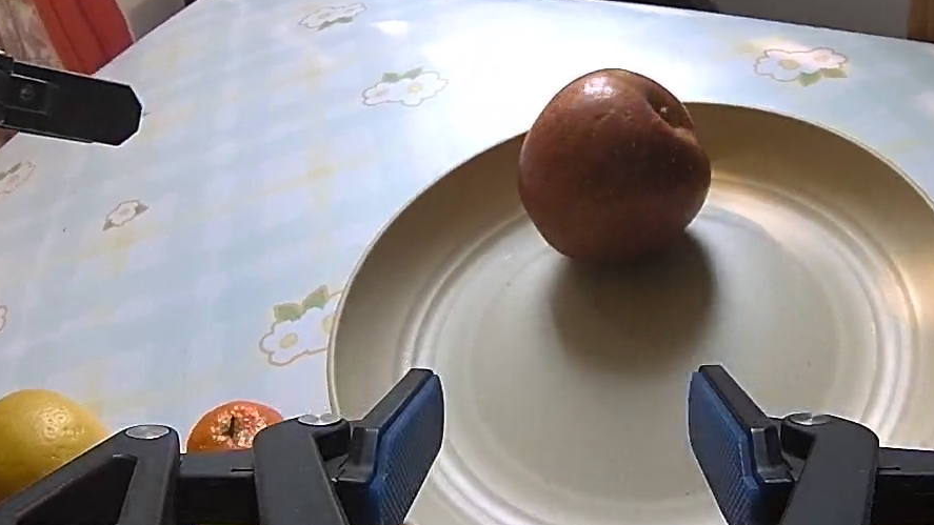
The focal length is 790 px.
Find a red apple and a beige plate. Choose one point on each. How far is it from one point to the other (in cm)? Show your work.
Red apple: at (615, 165), depth ≈ 23.9 cm
Beige plate: at (866, 305), depth ≈ 23.5 cm
Gap across the image ≈ 9.1 cm
Depth gap = 23.9 − 23.5 = 0.4 cm
Straight-line distance = √(gap across the image² + depth gap²) = √(9.1² + 0.4²) = 9.1 cm
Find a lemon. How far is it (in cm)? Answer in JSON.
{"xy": [31, 436], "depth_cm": 19.0}
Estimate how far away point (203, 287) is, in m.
0.306
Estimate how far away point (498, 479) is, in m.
0.213
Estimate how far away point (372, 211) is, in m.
0.327
